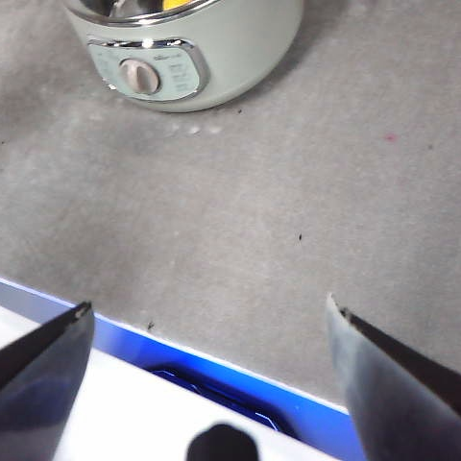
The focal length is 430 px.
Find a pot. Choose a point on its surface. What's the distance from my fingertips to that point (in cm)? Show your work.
Where the fingertips would meet: pixel (216, 312), depth ≈ 13.4 cm
Pot: pixel (219, 49), depth ≈ 40.0 cm
Forward = object depth − fingertip depth = 40.0 − 13.4 = 26.6 cm
Right of the fingertips ≈ 0.2 cm
Down from the fingertips ≈ -19.2 cm
Straight-line distance = √(forward² + right² + down²) = √(26.6² + 0.2² + (-19.2)²) = 32.8 cm
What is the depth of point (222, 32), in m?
0.39
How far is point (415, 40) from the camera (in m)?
0.46
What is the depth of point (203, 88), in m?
0.43
